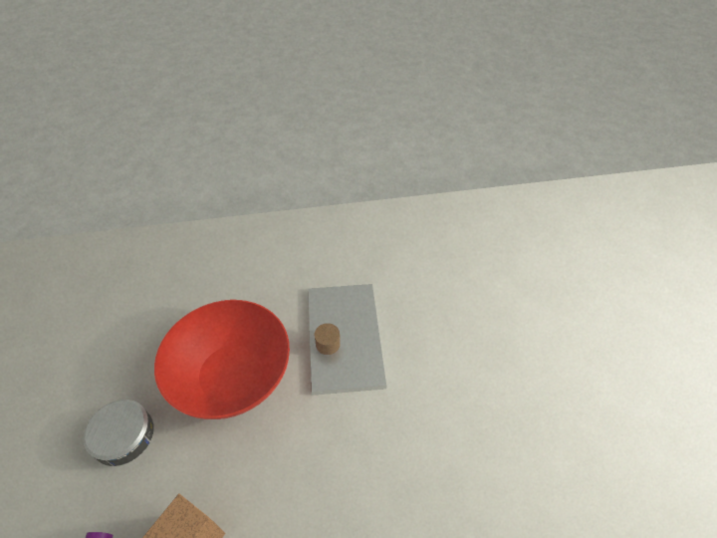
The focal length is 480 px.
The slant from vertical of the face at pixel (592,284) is 90°.
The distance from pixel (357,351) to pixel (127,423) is 34.2 cm.
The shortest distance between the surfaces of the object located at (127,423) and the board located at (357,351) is 23.0 cm.
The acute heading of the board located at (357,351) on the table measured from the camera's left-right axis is 85°.
